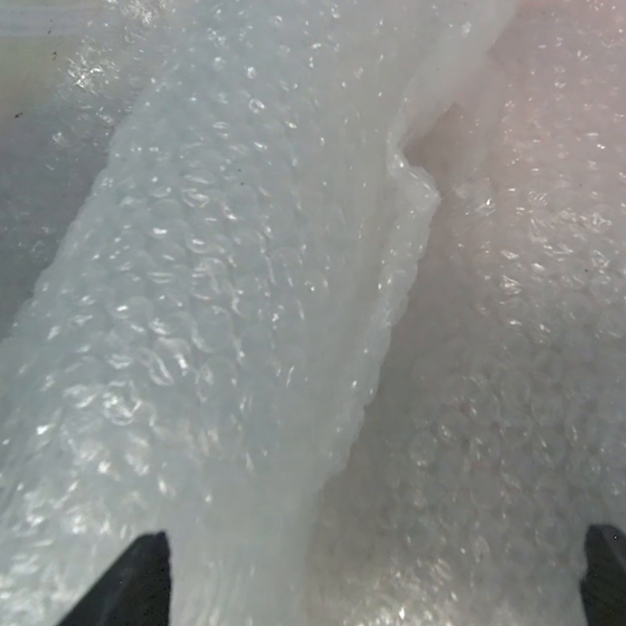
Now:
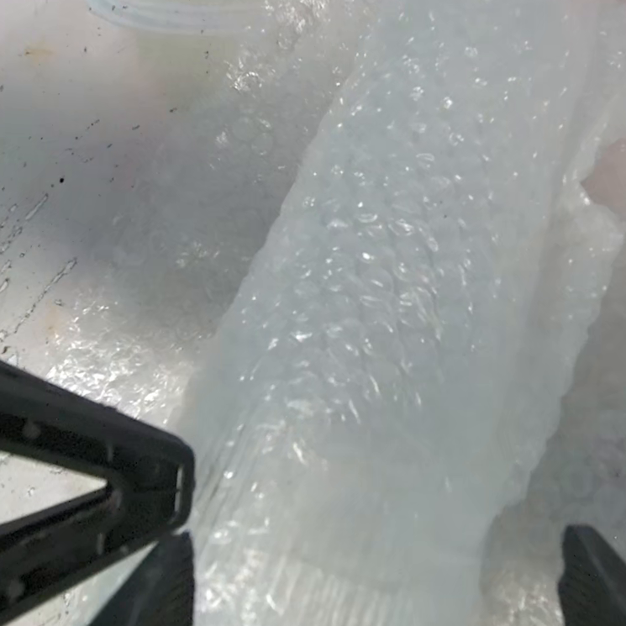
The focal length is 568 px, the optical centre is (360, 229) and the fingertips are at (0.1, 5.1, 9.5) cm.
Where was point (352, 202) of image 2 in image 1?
[147, 178]
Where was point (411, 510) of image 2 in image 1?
[204, 492]
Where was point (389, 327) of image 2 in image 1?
[178, 301]
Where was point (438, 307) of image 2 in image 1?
[234, 276]
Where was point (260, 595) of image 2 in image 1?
[23, 603]
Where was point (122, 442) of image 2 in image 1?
out of view
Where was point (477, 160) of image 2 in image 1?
[280, 126]
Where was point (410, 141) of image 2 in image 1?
[210, 112]
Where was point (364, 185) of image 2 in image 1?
[160, 159]
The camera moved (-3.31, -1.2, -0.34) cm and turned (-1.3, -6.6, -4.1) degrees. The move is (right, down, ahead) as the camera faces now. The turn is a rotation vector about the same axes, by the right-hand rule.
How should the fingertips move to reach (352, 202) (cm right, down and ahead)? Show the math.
Match in image 1: (147, 178)
Lens distortion: small
Corrected for the turn = (147, 178) rotated by (1.3, 6.6, 4.1) degrees = (223, 155)
Disparity in x = 223 − 352 = -129 px
Pixels from centre = 223 − 360 = -137 px
Depth = (focal length × move right − pixels from centre × move ahead) ÷ disparity = (568 × (-3.31) − (-137) × (-0.34)) ÷ (-129) = (-1880.08 − 46.58) ÷ (-129) = -1926.66 ÷ (-129) = 14.9 cm
Right of the camera = (x − centre x) × depth ÷ focal length = (352 − 360) × 14.9 ÷ 568 = -0.2 cm
Down from the camera = (y − centre y) × depth ÷ focal length = (202 − 229) × 14.9 ÷ 568 = -0.7 cm
From the fingertips = (right, down, depth) − fingertips = (-0.2, -0.7, 14.9) − (0.1, 5.1, 9.5) = (-0.3, -5.8, 5.4) cm
Would closing now pinch that exact spot? no
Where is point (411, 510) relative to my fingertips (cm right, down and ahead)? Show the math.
Match in image 1: (204, 492)
Lens distortion: small
Corrected for the turn = (204, 492) rotated by (1.3, 6.6, 4.1) degrees = (257, 461)
Disparity in x = 257 − 411 = -154 px
Pixels from centre = 257 − 360 = -103 px
Depth = (focal length × move right − pixels from centre × move ahead) ÷ disparity = (568 × (-3.31) − (-103) × (-0.34)) ÷ (-154) = (-1880.08 − 35.02) ÷ (-154) = -1915.1 ÷ (-154) = 12.4 cm
Right of the camera ≈ 1.1 cm
Down from the camera ≈ 5.8 cm
From the fingertips = (right, down, depth) − fingertips = (1.1, 5.8, 12.4) − (0.1, 5.1, 9.5) = (1.0, 0.7, 2.9) cm
Would closing now pinch that exact spot? no
